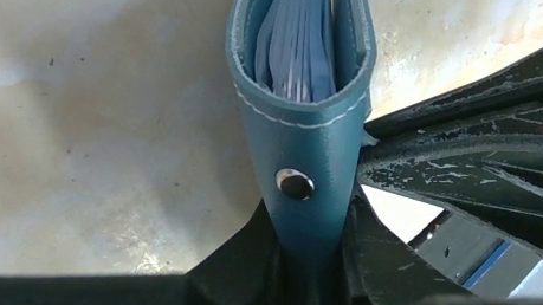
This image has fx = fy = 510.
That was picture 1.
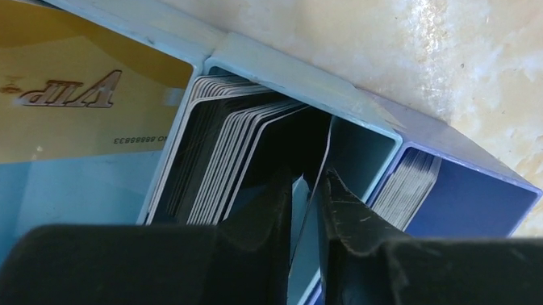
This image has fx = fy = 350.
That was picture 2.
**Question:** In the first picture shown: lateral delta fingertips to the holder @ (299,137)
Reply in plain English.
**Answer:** The off-center distance of the holder @ (299,137) from the gripper centerline is 3 millimetres to the left.

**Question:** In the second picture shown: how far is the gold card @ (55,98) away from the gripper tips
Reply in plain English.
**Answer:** The gap between the jaw tips and the gold card @ (55,98) is about 93 millimetres.

